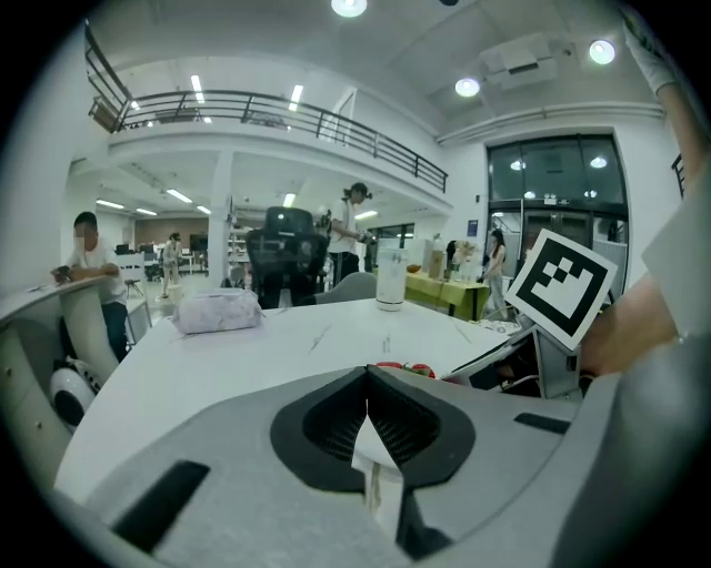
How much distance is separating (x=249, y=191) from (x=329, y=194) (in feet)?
6.742

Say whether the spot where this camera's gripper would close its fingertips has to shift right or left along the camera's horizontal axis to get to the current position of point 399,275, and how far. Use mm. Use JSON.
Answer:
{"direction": "right", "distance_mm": 96}

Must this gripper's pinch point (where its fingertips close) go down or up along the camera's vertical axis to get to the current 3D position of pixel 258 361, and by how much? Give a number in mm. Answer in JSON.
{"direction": "down", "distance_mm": 56}

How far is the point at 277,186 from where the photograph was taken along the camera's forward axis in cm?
337.0

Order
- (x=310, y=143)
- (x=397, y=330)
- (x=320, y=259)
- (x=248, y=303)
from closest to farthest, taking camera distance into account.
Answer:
(x=248, y=303)
(x=397, y=330)
(x=320, y=259)
(x=310, y=143)

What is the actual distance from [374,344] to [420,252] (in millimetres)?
5152

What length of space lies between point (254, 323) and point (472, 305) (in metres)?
1.914

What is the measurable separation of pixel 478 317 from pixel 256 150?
3.741 metres

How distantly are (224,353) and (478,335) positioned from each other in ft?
1.611

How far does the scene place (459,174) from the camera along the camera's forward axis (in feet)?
13.132

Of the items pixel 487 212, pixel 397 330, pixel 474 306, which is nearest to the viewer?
pixel 397 330

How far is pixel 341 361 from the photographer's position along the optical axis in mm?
232

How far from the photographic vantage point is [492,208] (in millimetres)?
3611

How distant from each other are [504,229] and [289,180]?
17.394 feet

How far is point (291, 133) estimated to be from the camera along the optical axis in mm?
2008

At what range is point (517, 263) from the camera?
3232 mm

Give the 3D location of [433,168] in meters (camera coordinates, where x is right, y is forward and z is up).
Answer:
(2.086, 4.048, 3.356)

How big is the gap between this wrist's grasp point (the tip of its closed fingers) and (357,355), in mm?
154

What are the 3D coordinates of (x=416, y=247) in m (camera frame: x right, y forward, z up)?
(1.740, 5.130, 1.158)

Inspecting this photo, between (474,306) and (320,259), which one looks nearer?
(320,259)

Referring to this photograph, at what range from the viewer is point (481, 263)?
144.10 inches

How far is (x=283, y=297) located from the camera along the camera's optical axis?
3.421ft

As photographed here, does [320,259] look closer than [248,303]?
No

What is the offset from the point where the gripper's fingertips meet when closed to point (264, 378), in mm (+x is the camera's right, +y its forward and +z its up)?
(-127, 64, -64)

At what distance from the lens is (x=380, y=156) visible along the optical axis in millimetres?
3211

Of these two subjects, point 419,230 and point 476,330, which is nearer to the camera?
point 476,330

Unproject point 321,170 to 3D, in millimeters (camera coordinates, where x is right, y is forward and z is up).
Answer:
(-707, 2620, 2041)
